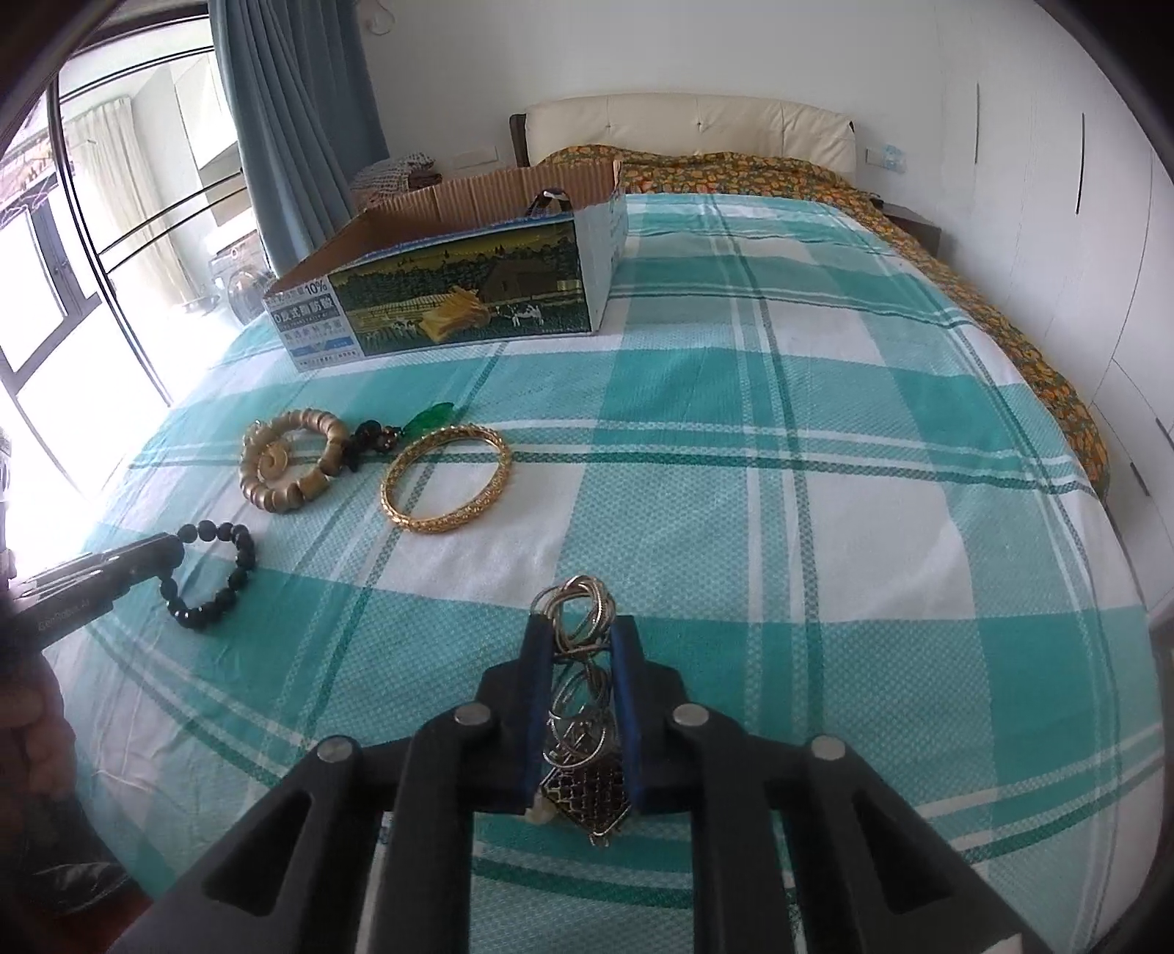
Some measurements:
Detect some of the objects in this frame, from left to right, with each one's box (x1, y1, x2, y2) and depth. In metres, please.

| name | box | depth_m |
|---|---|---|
| gold bangle | [239, 409, 349, 513] | 0.240 |
| cardboard box | [264, 160, 627, 370] | 0.239 |
| gold bangle | [380, 424, 512, 534] | 0.194 |
| green pendant | [400, 402, 456, 446] | 0.243 |

